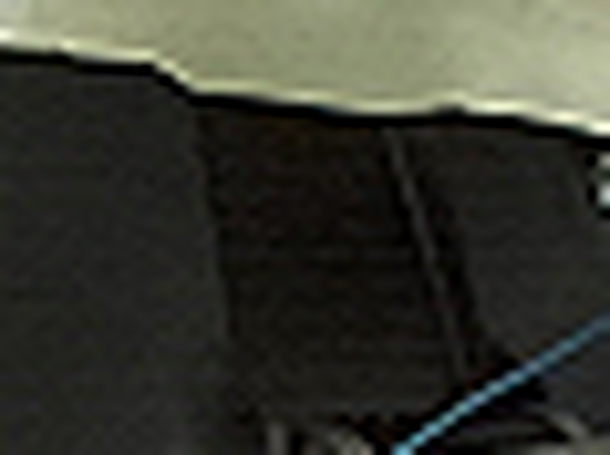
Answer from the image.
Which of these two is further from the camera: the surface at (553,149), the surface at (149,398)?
the surface at (553,149)
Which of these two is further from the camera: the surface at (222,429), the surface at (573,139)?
the surface at (573,139)
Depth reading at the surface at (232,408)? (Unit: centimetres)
49.9 cm
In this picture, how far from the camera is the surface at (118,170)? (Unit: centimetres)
54.8 cm
